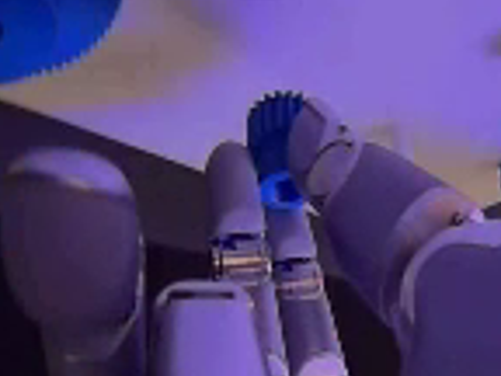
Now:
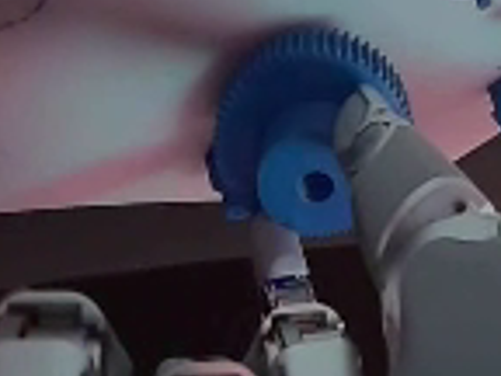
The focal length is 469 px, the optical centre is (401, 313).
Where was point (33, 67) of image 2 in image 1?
[236, 35]
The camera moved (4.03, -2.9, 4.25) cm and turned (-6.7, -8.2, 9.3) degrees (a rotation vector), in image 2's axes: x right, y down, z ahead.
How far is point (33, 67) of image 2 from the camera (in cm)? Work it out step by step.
Same point in image 1: (236, 35)
Lens distortion: too large to triangulate
Estimated depth ≈ 8.1 cm
